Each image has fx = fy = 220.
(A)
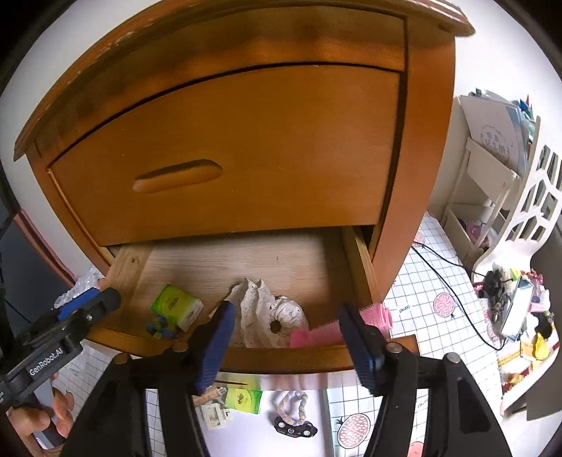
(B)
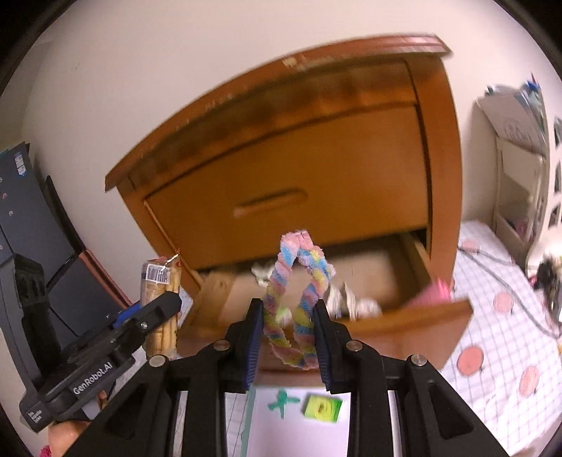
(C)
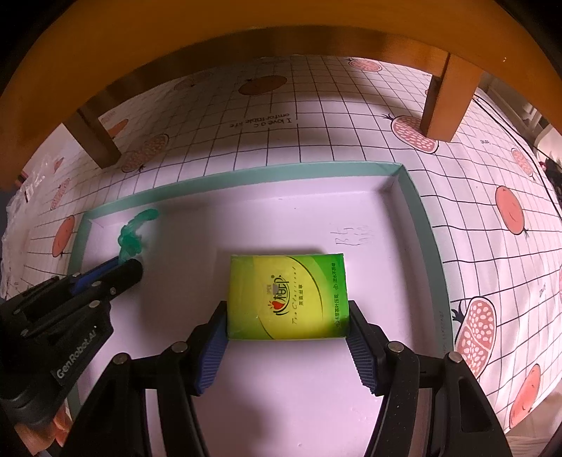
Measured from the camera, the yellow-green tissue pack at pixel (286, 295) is 107 mm away.
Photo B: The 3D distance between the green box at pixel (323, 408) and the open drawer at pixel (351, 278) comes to 248 mm.
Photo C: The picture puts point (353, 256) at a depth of 139 mm.
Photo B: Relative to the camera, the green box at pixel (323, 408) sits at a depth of 309 mm.
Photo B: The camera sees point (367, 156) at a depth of 201 mm.
